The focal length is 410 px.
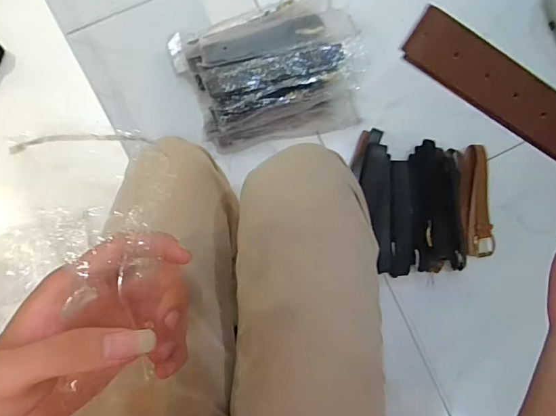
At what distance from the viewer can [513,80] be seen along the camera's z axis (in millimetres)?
265

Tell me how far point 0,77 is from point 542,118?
625 millimetres

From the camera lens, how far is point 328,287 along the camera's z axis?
0.328 metres

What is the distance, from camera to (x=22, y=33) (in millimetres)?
570

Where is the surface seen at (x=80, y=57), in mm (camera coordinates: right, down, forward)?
(-375, -287, 837)

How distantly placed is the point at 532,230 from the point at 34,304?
2.845ft

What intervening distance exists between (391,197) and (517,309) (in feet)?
1.183

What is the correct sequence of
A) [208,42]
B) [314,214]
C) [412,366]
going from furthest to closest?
[412,366]
[208,42]
[314,214]

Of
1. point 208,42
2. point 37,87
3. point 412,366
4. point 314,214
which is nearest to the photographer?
point 314,214

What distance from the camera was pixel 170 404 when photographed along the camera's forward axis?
42.6cm

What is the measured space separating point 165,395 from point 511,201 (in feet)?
2.638

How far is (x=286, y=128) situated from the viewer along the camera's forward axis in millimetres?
868

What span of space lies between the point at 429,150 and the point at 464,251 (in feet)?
0.782

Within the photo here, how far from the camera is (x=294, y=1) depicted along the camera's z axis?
84.7 cm

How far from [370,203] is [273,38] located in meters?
0.374

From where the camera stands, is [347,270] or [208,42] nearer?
[347,270]

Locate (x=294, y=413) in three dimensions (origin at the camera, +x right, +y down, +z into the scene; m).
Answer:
(0.016, 0.180, 0.351)

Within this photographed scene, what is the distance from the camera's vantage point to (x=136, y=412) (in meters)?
0.422

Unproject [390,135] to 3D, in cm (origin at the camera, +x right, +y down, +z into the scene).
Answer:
(24.8, -15.6, 88.7)

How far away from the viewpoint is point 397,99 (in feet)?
2.860

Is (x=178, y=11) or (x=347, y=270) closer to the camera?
(x=347, y=270)

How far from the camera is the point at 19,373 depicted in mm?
206

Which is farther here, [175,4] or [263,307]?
[175,4]
